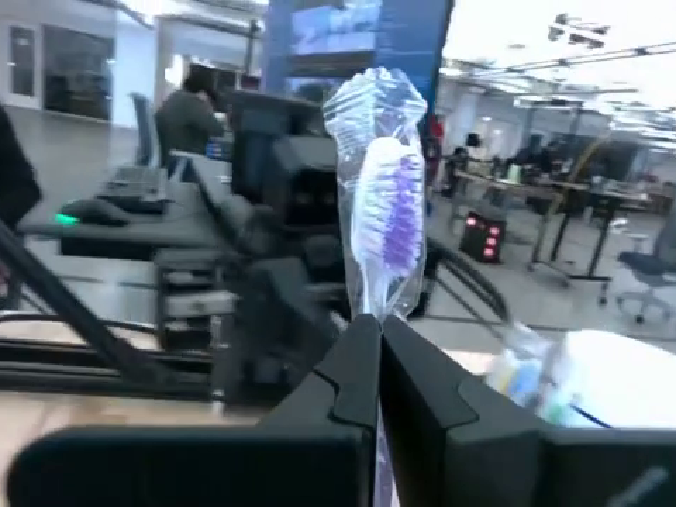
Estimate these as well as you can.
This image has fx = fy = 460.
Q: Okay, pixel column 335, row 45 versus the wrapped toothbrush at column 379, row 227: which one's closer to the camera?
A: It's the wrapped toothbrush at column 379, row 227.
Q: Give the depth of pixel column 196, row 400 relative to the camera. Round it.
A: Looks like 0.52 meters.
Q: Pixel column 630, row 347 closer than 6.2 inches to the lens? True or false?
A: False
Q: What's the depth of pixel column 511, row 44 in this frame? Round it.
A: Close to 5.04 meters.
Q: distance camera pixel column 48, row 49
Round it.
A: The depth is 4.28 meters.
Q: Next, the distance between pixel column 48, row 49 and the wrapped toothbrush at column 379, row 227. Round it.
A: I'd say 5.38 meters.
